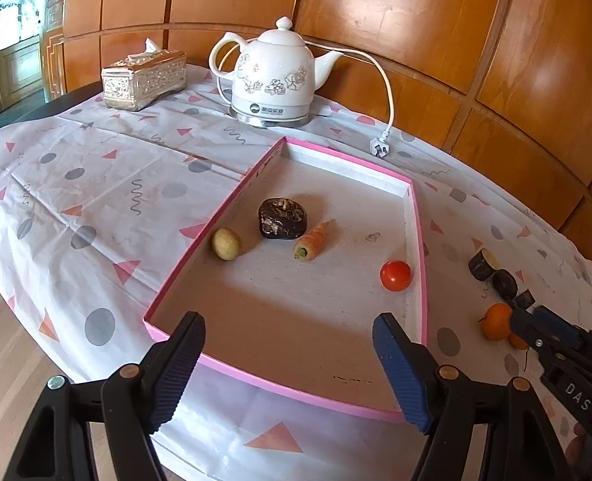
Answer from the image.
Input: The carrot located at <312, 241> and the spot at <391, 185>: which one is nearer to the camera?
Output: the carrot located at <312, 241>
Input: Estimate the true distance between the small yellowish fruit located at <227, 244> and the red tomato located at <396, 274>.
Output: about 14.4 cm
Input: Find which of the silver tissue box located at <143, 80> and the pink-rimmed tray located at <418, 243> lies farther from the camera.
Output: the silver tissue box
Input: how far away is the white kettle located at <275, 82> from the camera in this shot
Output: about 38.3 cm
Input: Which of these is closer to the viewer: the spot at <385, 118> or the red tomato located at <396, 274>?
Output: the red tomato located at <396, 274>
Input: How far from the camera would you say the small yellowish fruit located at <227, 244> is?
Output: about 21.2 cm
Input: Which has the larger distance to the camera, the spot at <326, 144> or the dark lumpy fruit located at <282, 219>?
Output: the spot at <326, 144>
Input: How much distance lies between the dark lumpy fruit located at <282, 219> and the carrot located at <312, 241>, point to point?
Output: about 3.3 cm
